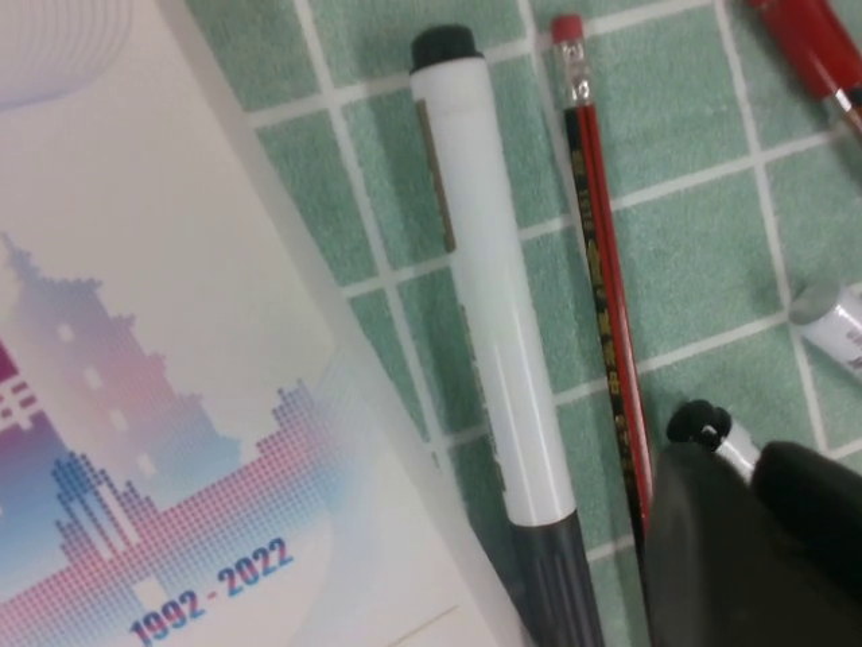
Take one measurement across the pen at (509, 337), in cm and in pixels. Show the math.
Actual size ≈ 1.4 cm
Opposite edges: (471, 345), (539, 331)
Size in the image = √((539 - 471)² + (345 - 331)²) = 69 px
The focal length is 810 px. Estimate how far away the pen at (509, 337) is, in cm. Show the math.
Distance from the camera = focal length × actual size / size in the image = 810 × 1.4 / 69 = 16.4 cm
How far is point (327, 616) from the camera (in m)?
0.154
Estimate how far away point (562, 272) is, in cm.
17.9
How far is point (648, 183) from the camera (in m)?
0.181
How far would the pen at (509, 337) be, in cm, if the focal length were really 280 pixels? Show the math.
Distance from the camera = focal length × actual size / size in the image = 280 × 1.4 / 69 = 5.7 cm
